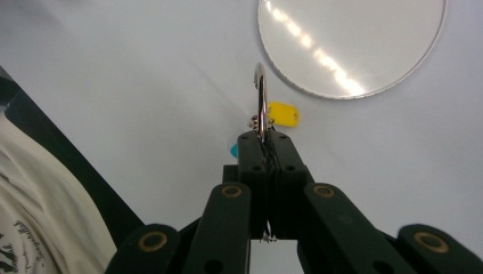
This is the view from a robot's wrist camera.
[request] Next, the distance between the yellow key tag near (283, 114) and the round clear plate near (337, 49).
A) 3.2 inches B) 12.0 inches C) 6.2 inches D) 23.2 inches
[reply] A
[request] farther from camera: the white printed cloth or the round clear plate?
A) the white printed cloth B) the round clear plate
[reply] A
